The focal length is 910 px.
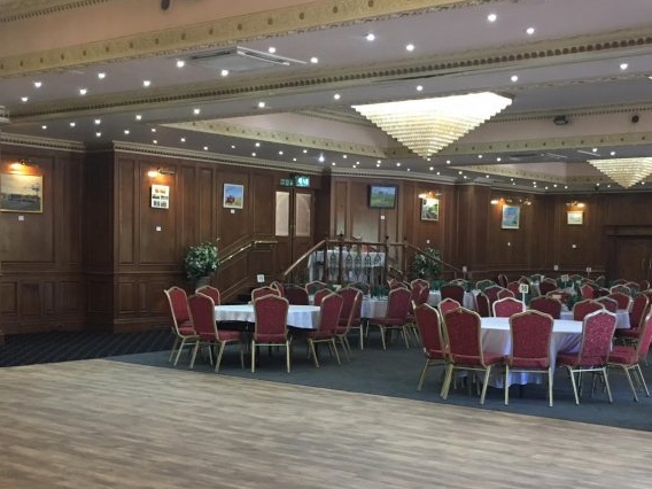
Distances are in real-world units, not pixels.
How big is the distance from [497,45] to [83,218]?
10.2 meters

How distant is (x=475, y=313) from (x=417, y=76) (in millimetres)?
2491

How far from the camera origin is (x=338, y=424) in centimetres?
770

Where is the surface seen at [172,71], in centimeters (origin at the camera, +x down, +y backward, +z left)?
(-190, -1023, 168)

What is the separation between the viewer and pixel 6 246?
51.0 ft

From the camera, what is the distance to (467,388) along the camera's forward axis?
974 cm

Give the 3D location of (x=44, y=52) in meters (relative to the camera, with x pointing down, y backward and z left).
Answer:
(-1.94, -9.48, 2.85)

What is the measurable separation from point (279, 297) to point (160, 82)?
2893mm

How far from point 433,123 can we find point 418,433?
17.0ft

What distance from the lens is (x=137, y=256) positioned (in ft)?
54.5

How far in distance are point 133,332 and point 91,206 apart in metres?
2.42

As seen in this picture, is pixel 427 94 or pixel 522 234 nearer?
pixel 427 94

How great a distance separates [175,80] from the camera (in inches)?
424

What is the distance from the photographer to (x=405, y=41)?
8.51 meters

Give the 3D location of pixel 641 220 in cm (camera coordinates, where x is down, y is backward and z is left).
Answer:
(-65, -2455, -864)

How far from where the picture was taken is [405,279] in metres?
19.5

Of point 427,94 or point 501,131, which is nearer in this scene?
point 427,94

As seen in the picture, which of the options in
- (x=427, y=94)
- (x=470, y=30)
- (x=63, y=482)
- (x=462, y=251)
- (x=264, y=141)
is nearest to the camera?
(x=63, y=482)

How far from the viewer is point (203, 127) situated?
14.6 m

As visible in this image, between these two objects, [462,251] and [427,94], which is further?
[462,251]

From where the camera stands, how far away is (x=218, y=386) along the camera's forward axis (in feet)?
32.2

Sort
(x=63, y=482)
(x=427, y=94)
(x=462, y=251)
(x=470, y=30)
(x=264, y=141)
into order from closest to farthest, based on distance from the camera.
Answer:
1. (x=63, y=482)
2. (x=470, y=30)
3. (x=427, y=94)
4. (x=264, y=141)
5. (x=462, y=251)

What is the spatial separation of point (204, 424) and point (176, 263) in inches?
389
